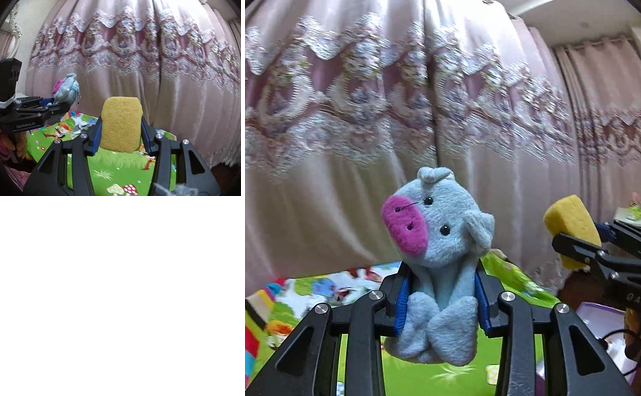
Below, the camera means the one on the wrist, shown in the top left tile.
The vector from the green cartoon-print cloth at (120, 168) to the plush toy at (64, 90) has a length of 406 mm.
Checking the green cartoon-print cloth at (120, 168) against the plush toy at (64, 90), the one with less depth is the plush toy.
Edge to edge, the yellow sponge at (121, 123) spans 43 mm.
From where the picture was taken, the yellow sponge at (121, 123) is about 96 mm away.
